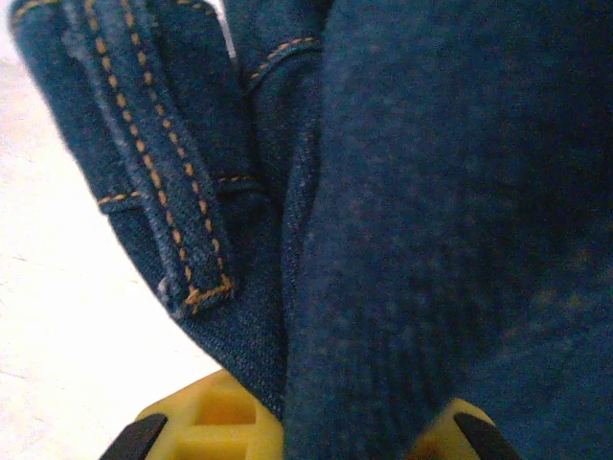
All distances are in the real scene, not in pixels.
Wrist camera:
Q1. Next, the distance between pixel x=55, y=418 and pixel x=77, y=381.
A1. 3.9 centimeters

Q2. What is the distance between the camera and pixel x=55, y=418?
A2. 31.6 centimeters

Q3. Give the depth of pixel x=97, y=401 relative to the camera.
A3. 31.3 centimeters

Q4. Need depth of pixel x=100, y=338 from the camera.
A4. 30.8 centimeters

Q5. Report the depth value at pixel x=60, y=380.
A5. 31.2 centimeters

Q6. Please report the distance between the lens and pixel x=77, y=381.
A6. 31.2 centimeters

Q7. Given 10 centimeters, is pixel x=37, y=153 nearer the camera than that? Reply YES or NO.
A7. NO

